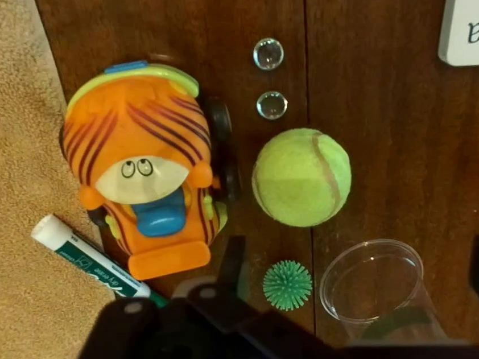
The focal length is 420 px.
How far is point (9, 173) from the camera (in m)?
0.259
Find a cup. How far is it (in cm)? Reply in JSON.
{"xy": [400, 320], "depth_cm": 29.5}
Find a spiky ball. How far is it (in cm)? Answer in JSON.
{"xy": [288, 285], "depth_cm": 32.0}
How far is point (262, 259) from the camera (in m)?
0.333
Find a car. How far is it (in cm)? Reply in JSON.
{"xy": [137, 123], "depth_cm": 21.1}
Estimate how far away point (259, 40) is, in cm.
25.2
